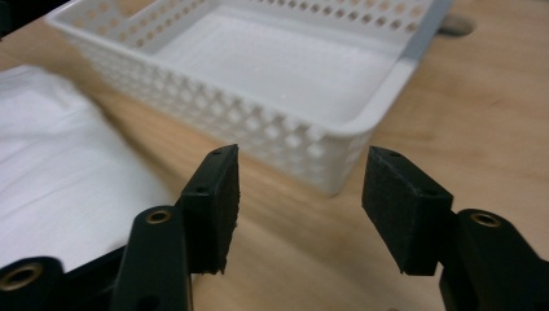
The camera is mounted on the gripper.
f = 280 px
Prompt: How far is the towel seen at column 64, row 169 from me, looking through this camera? (in m) Round it. Don't guess: give NOT_FOUND if it isn't shown.
Response: 0.21 meters

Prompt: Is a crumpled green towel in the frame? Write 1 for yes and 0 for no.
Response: 0

Prompt: Give a pixel on the basket, and its distance along the optical axis in m. Don't guess: give NOT_FOUND if it isn't shown.
Response: column 337, row 161, 0.16 meters

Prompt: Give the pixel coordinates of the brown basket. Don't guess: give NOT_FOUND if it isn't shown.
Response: NOT_FOUND

